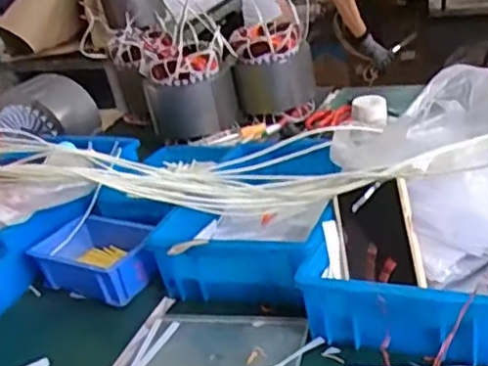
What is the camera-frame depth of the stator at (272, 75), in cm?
119.2
